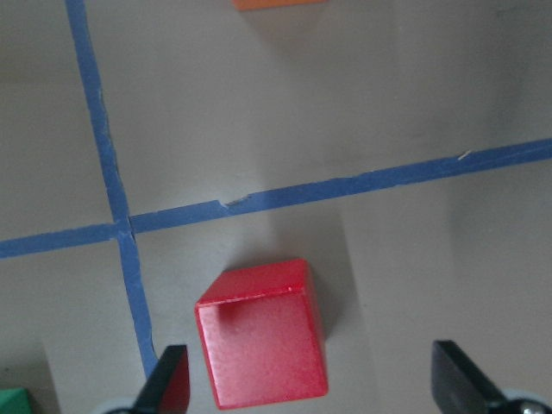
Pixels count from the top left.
[request] Reading the image from its left edge, does the green cube located at (15, 400) come later than the red block located at (257, 316)?
[reply] No.
[request] In a horizontally flipped copy of this photo, which side would the red block located at (257, 316) be on compared with the green cube located at (15, 400), left or right?
[reply] Left.
[request] Suppose the picture is drawn on a screen starting at its bottom row. Which shows up first, the green cube located at (15, 400) or the red block located at (257, 316)?
[reply] The green cube.
